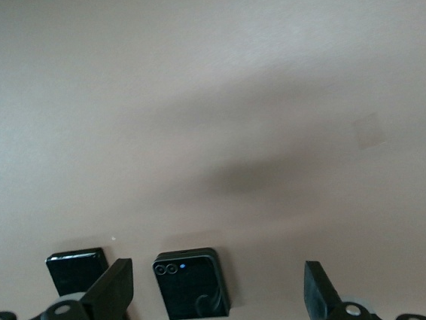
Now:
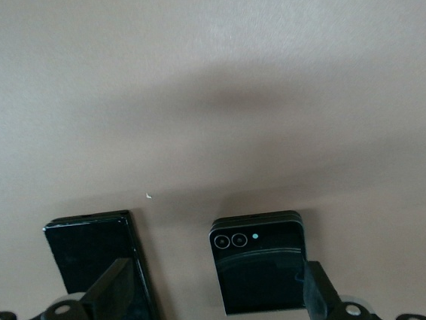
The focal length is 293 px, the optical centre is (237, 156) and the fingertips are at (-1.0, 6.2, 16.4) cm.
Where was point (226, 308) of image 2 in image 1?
[169, 316]
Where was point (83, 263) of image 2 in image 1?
[72, 284]
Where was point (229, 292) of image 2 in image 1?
[168, 305]
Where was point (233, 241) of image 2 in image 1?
[168, 269]
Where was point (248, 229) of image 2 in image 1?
[177, 261]
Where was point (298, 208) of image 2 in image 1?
[214, 245]
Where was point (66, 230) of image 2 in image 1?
[60, 261]
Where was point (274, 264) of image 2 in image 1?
[195, 286]
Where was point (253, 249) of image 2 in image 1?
[181, 275]
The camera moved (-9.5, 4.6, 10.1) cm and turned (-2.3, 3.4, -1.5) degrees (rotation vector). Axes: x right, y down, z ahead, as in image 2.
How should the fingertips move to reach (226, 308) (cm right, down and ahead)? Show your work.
Same point in image 1: (169, 316)
Lens distortion: small
With the camera's turn undone = (169, 316) rotated by (2.3, -3.4, 1.5) degrees = (148, 301)
Disparity in x = 148 - 226 = -78 px
Pixels from centre = 148 - 237 = -89 px
Depth = (focal length * move right - pixels from centre * move ahead) / disparity = (293 * (-9.5) - (-89) * 10.1) / (-78) = (-2783.5 - (-898.9)) / (-78) = -1884.6 / (-78) = 24.2 cm
Right of the camera = (x - centre x) * depth / focal length = (226 - 237) * 24.2 / 293 = -0.9 cm
Down from the camera = (y - centre y) * depth / focal length = (308 - 156) * 24.2 / 293 = 12.6 cm
Offset = (right, down, depth) - fingertips = (-0.9, 12.6, 24.2) - (-1.0, 6.2, 16.4) = (0.1, 6.4, 7.8) cm
Between the fingers? no
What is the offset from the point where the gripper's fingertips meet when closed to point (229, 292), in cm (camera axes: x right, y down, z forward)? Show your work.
Same point in image 1: (168, 305)
Lens distortion: small
With the camera's turn undone = (168, 305) rotated by (2.3, -3.4, 1.5) degrees = (147, 291)
Disparity in x = 147 - 229 = -82 px
Pixels from centre = 147 - 237 = -90 px
Depth = (focal length * move right - pixels from centre * move ahead) / disparity = (293 * (-9.5) - (-90) * 10.1) / (-82) = (-2783.5 - (-909)) / (-82) = -1874.5 / (-82) = 22.9 cm
Right of the camera = (x - centre x) * depth / focal length = (229 - 237) * 22.9 / 293 = -0.6 cm
Down from the camera = (y - centre y) * depth / focal length = (292 - 156) * 22.9 / 293 = 10.6 cm
Offset = (right, down, depth) - fingertips = (-0.6, 10.6, 22.9) - (-1.0, 6.2, 16.4) = (0.4, 4.4, 6.5) cm
Between the fingers? no
